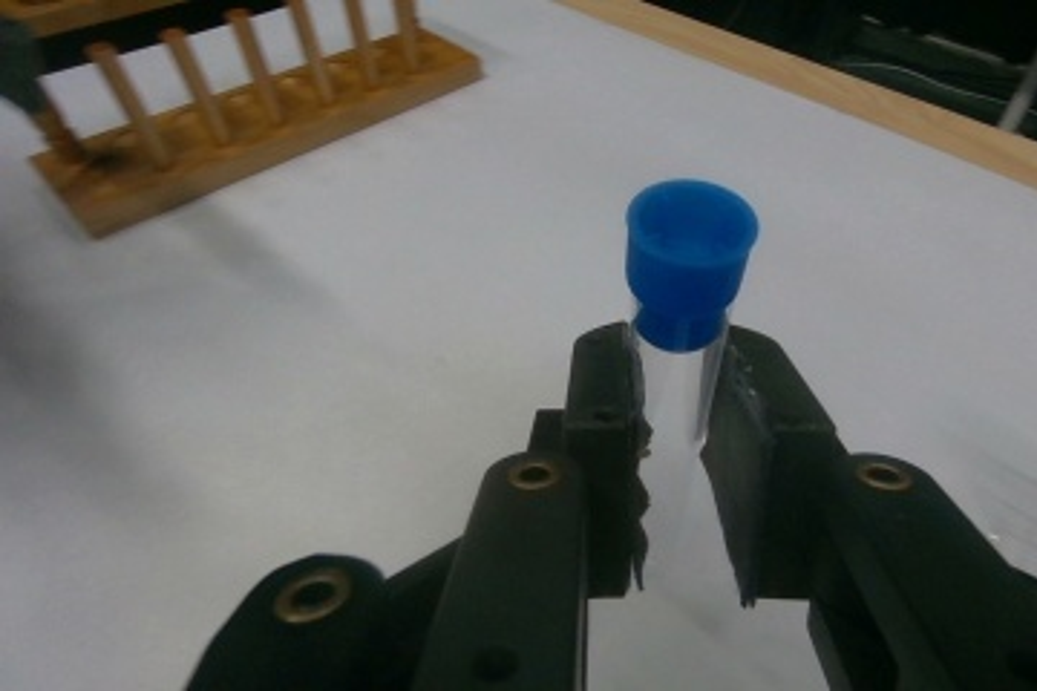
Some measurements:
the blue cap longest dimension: 2 cm
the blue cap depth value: 7 cm
